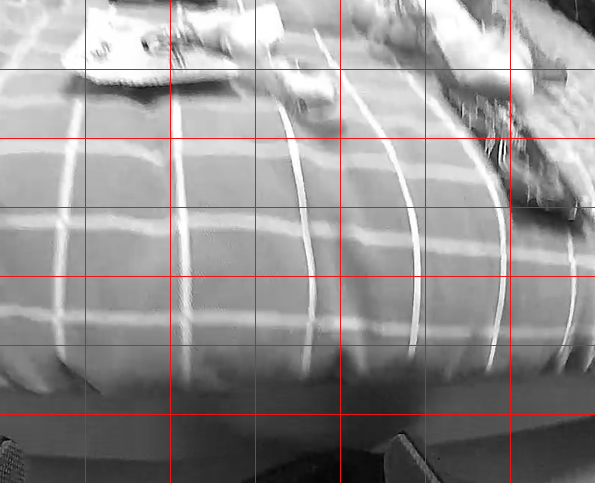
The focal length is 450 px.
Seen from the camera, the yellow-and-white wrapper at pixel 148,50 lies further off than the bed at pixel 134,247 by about 3.4 in.
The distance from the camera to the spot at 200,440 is 11.6 in.
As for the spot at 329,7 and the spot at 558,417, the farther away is the spot at 558,417.
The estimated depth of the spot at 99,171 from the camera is 6.7 in.
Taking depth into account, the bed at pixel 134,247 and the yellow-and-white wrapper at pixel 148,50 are 5.9 in apart.
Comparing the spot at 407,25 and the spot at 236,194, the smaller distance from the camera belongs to the spot at 236,194.
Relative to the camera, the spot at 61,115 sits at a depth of 7.2 in.
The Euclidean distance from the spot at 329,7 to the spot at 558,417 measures 17.6 in.
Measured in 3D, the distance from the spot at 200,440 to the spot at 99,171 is 8.5 in.
